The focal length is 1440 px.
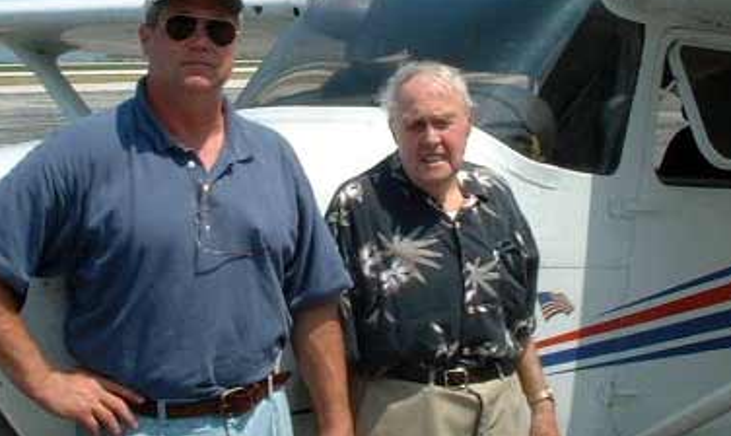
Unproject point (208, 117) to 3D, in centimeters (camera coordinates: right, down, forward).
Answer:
(-30, -19, 277)

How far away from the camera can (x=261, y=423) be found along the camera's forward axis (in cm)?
282

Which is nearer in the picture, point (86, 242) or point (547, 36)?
point (86, 242)

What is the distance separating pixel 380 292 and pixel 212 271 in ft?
1.66

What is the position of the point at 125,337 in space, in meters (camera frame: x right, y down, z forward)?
(-0.45, 0.23, 2.70)

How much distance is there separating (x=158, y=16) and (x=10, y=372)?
725mm

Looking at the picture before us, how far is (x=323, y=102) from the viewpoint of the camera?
4.13 m

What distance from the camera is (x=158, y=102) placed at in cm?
277

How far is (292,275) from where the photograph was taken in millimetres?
2910

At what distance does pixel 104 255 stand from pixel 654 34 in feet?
7.21

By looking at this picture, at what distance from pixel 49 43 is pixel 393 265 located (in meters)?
4.95

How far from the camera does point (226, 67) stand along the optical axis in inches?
110

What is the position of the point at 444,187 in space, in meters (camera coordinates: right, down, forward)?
(0.17, -0.07, 3.13)

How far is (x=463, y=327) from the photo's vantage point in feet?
10.2

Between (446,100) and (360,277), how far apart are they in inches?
16.6

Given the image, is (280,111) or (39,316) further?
(280,111)

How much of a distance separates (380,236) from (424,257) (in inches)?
4.3

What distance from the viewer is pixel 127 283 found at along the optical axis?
2.67 m

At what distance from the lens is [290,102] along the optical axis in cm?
425

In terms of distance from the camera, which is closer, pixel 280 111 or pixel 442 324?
pixel 442 324

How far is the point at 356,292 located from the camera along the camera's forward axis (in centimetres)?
311
